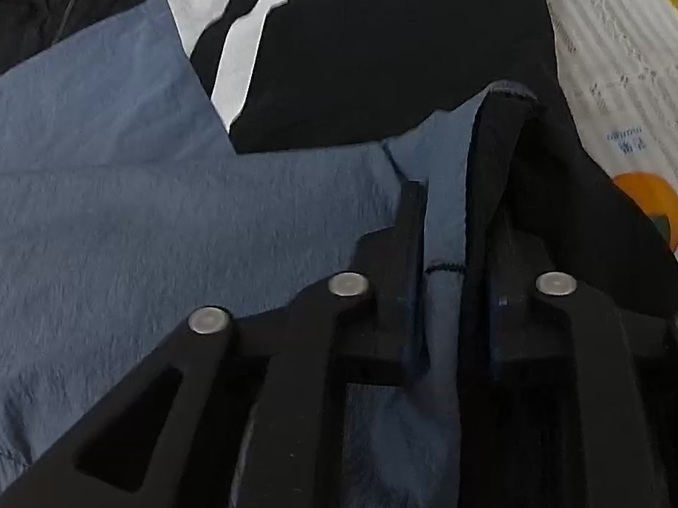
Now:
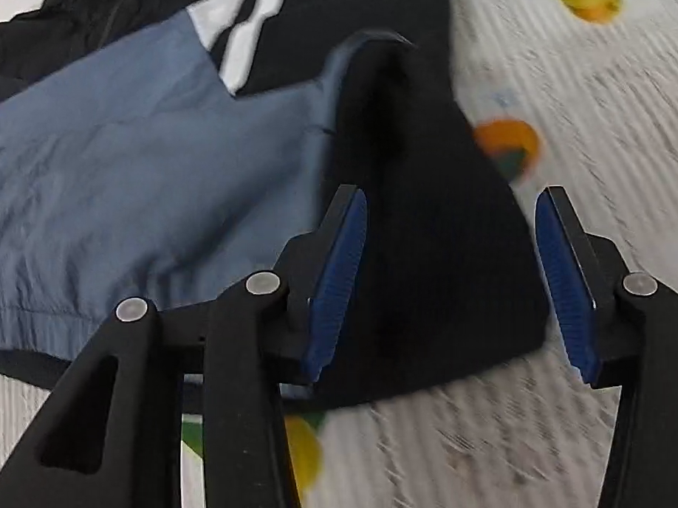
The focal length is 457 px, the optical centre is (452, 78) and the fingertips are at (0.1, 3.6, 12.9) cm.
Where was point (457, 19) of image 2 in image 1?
[552, 22]
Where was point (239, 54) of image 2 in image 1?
[235, 64]
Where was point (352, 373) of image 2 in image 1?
out of view
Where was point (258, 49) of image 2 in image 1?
[260, 57]
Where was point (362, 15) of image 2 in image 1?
[413, 11]
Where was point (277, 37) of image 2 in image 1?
[288, 40]
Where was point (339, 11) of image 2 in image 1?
[379, 5]
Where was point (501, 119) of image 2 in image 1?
[627, 170]
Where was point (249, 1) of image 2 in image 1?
out of view
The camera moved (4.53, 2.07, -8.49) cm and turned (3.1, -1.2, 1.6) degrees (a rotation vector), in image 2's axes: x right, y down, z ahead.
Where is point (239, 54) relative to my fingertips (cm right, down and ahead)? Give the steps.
In image 1: (235, 64)
Lens distortion: large, but it has little effect on this depth
Without the rotation = (235, 64) rotated by (-3.1, 1.2, -1.6) degrees = (247, 95)
Disparity in y = 95 - 54 = 41 px
Pixels from centre = 95 - 78 = 17 px
Depth = (focal length · move down - pixels from centre · move ahead) / disparity = (457 · 2.07 - 17 · (-8.49)) / 41 = (945.99 - (-144.33)) / 41 = 1090.32 / 41 = 26.6 cm
Right of the camera ≈ -13.5 cm
Down from the camera ≈ -1.5 cm
Offset = (right, down, depth) - fingertips = (-13.5, -1.5, 26.6) - (0.1, 3.6, 12.9) = (-13.6, -5.1, 13.7) cm
Would the fingertips close on that exact spot? no
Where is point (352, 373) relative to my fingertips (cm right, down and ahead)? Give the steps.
In image 1: out of view, so can't triangulate
Depth ≈ 14.2 cm
Right of the camera ≈ -3.8 cm
Down from the camera ≈ 11.1 cm
Offset = (right, down, depth) - fingertips = (-3.8, 11.1, 14.2) - (0.1, 3.6, 12.9) = (-3.9, 7.5, 1.3) cm
Would the fingertips close on that exact spot? no
